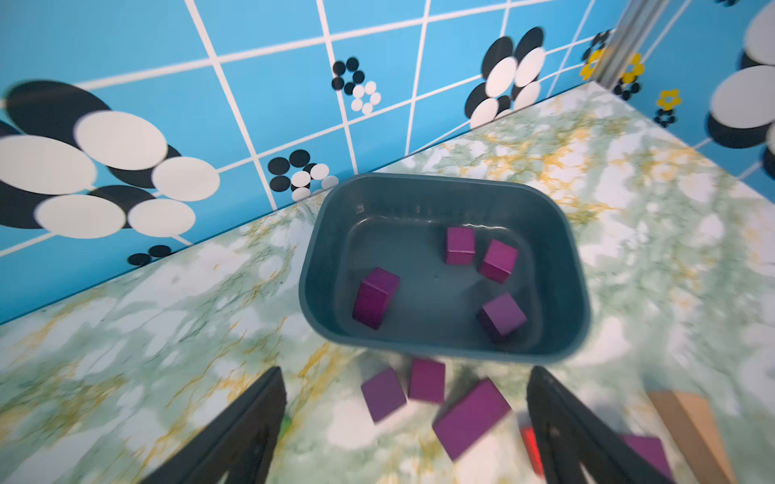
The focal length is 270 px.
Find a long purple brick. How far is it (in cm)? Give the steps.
Pixel: (482, 407)
Opposite edges: (442, 444), (499, 392)
Apparent size = √((499 − 442)² + (444 − 392)²) = 77 px
Physical size ≈ 6.3 cm
Depth = focal length × physical size ÷ apparent size = 270 × 6.3 ÷ 77 = 22.1 cm
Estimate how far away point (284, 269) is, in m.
0.31
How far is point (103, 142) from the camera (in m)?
0.23
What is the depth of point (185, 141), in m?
0.25
